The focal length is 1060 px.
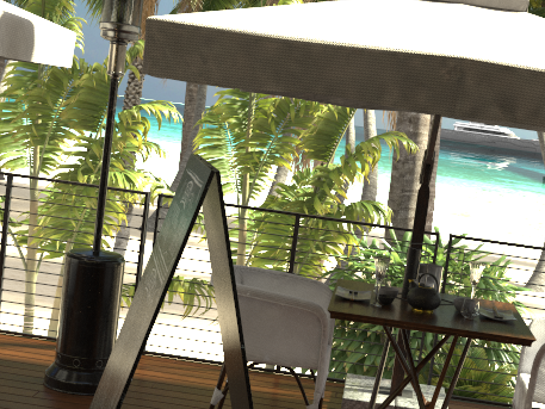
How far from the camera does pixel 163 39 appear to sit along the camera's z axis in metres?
3.99

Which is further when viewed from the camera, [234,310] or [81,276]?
[81,276]

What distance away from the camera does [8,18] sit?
210 inches

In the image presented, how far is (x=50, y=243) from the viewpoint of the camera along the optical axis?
1277cm

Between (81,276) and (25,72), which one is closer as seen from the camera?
(81,276)

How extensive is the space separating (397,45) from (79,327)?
2.47 meters

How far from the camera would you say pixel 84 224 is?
1112 centimetres

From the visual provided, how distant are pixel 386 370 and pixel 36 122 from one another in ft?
16.2

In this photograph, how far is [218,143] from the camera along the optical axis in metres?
13.0

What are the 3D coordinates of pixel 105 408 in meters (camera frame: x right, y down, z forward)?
(-0.56, 0.69, 3.58)

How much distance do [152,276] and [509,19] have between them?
6.47 feet

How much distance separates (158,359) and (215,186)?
323 centimetres

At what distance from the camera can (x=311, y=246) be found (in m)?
10.8

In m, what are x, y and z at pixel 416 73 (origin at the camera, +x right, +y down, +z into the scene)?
(0.53, -0.48, 3.89)

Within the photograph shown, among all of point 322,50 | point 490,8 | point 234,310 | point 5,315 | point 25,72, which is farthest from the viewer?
point 5,315

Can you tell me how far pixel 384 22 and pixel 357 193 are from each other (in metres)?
49.7

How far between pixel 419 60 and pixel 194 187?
100 centimetres

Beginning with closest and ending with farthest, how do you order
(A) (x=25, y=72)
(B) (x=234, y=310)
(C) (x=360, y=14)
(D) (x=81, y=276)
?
(B) (x=234, y=310) < (C) (x=360, y=14) < (D) (x=81, y=276) < (A) (x=25, y=72)

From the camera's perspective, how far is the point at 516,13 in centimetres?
468

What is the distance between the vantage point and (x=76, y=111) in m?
10.9

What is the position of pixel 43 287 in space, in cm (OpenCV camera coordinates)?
(-393, 144, 1839)

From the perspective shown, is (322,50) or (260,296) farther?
(260,296)

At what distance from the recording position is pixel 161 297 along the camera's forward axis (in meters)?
3.30
